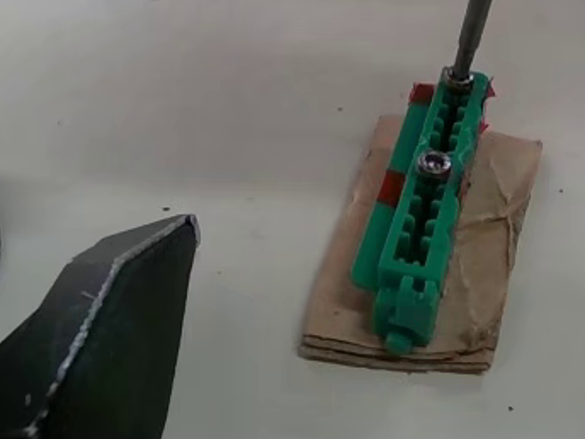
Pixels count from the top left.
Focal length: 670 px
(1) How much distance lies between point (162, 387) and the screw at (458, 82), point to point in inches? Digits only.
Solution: 2.5
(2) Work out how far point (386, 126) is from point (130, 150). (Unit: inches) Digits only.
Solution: 1.9
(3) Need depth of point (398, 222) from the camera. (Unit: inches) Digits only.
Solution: 3.6
